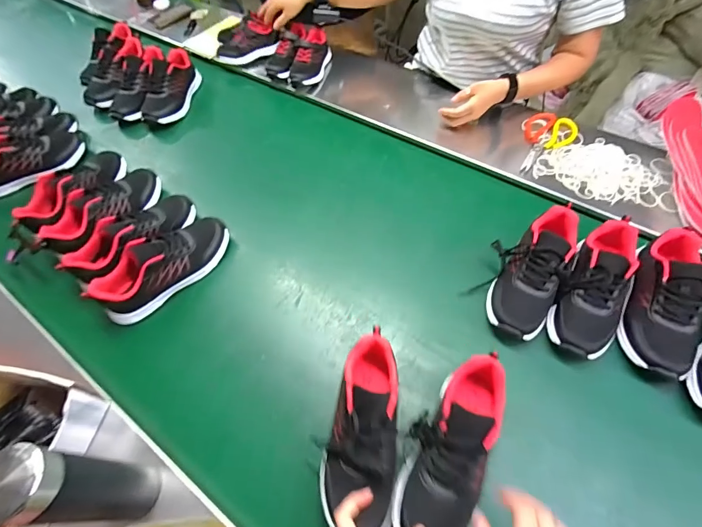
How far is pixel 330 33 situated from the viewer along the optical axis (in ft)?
3.494

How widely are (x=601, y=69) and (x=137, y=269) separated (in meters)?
2.017

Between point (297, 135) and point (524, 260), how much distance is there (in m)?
0.647

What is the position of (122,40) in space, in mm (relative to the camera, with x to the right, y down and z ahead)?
(-664, -650, 1084)

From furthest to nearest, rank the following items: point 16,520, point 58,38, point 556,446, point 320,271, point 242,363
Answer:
1. point 58,38
2. point 320,271
3. point 242,363
4. point 556,446
5. point 16,520

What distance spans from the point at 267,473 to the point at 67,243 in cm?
58.1

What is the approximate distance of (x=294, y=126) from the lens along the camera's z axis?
0.991m

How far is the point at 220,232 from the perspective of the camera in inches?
28.67

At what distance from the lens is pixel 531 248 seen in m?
0.609

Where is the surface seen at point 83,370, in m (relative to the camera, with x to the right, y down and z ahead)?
(-0.438, 0.176, 0.610)

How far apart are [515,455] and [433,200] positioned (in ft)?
1.612

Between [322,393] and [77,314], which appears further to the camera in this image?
[77,314]

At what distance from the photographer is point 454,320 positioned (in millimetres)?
645

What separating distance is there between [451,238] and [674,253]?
0.360 metres

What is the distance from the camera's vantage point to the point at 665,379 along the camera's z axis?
1.817ft

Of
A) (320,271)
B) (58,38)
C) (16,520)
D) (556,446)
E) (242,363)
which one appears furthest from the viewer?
(58,38)

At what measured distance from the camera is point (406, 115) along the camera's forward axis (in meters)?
1.134

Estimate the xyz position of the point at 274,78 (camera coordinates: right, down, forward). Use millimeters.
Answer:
(-208, -501, 1007)

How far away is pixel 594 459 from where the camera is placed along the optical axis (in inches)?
19.98

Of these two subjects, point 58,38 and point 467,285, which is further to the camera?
point 58,38

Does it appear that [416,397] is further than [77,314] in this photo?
No

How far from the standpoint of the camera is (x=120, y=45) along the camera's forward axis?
1.064 metres

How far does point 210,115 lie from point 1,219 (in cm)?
54.5
